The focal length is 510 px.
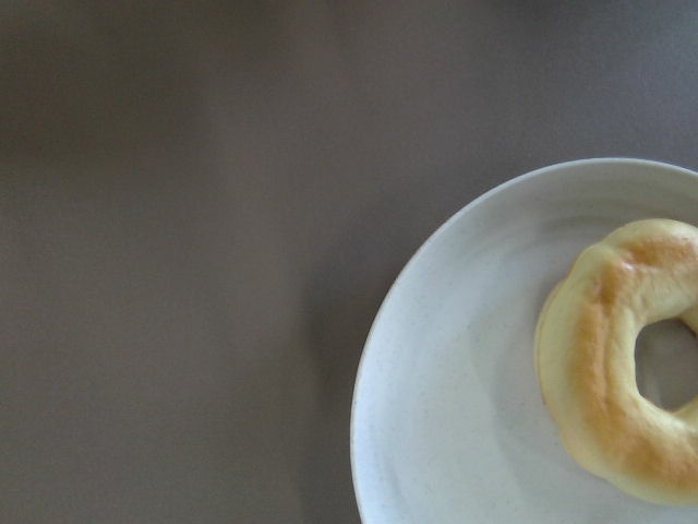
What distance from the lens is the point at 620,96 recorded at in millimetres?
223

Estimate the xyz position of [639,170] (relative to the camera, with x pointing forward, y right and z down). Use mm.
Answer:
(199, 114, -37)

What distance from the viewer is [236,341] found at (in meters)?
0.204

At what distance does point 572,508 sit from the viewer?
0.201m

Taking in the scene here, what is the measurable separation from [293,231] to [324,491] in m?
0.104

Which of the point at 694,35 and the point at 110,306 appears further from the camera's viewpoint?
the point at 694,35

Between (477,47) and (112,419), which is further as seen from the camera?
(477,47)

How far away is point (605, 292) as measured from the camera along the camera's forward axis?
184 mm

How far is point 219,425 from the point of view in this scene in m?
0.200

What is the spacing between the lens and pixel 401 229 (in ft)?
0.696

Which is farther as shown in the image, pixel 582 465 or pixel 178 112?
pixel 178 112

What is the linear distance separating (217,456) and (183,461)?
1.3 cm

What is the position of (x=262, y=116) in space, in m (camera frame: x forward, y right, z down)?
(0.213, -0.037, -0.062)

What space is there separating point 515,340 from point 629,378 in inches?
1.68

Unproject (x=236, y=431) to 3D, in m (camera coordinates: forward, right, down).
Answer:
(0.200, -0.045, 0.066)

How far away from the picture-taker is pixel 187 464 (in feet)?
0.649

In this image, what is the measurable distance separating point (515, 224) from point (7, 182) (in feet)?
0.676

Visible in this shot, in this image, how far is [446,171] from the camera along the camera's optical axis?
0.707 ft

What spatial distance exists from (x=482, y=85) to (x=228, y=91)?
0.357 ft

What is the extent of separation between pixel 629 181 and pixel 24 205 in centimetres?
24.3

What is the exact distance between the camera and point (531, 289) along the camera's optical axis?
20.9 centimetres
